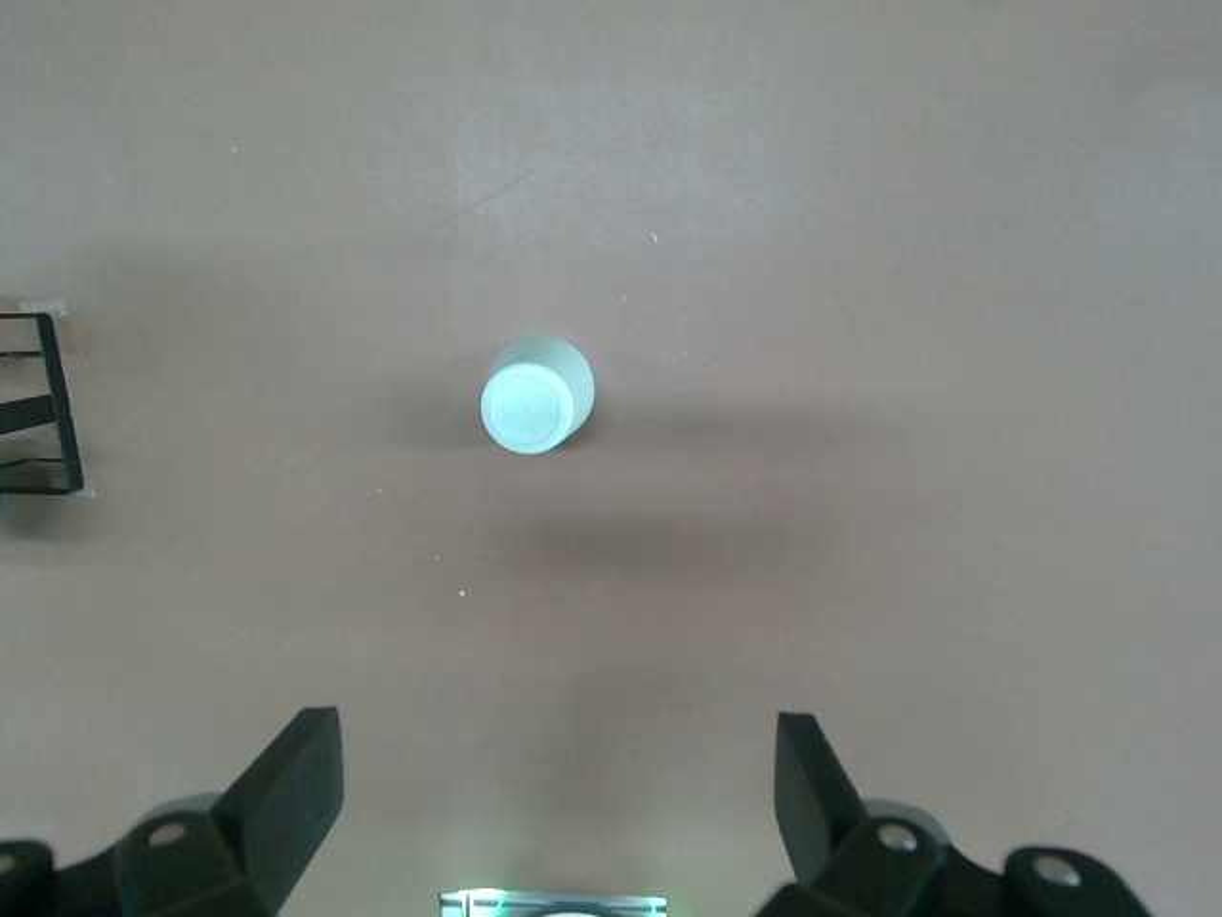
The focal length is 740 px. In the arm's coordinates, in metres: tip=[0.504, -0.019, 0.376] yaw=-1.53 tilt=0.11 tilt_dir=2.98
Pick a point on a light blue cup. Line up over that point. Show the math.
Light blue cup: at (537, 402)
Spot straight below the gripper: (606, 427)
Error right in the image ≈ -0.039 m
Error up in the image ≈ 0.032 m
Image right, in the arm's axes = (cos(yaw), sin(yaw)) = (cos(-1.53), sin(-1.53)) = (0.041, -0.999)
Image up, in the arm's axes = (-sin(yaw), cos(yaw)) = (0.999, 0.041)
Move = error right × image right + error up × image up = -0.039 × (0.041, -0.999) + 0.032 × (0.999, 0.041) = (0.030, 0.040) m
New position = tip + move = (0.504, -0.019) + (0.030, 0.040) = (0.534, 0.021) m
Distance to move = √(0.030² + 0.040²) = 0.050 m
Lined up to begin with (within 0.02 m)? 0.050 ≥ 0.02, so no
